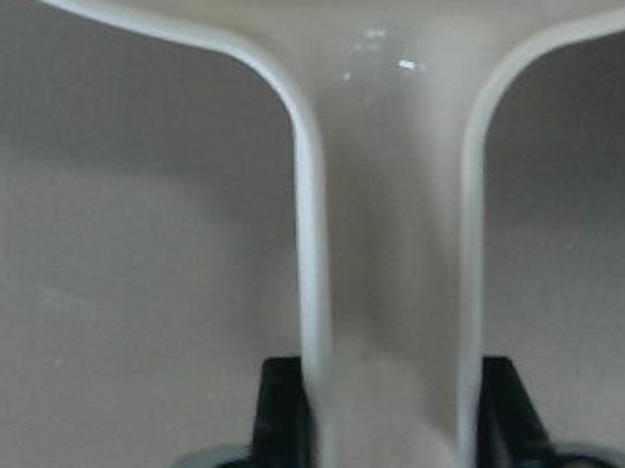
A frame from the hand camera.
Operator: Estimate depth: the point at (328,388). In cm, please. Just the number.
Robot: 15.0
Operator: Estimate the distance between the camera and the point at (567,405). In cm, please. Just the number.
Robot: 23.9
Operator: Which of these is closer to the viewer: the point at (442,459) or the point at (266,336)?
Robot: point at (442,459)
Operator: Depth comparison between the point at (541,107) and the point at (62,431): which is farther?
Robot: point at (62,431)
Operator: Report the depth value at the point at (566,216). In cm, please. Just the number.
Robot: 21.7
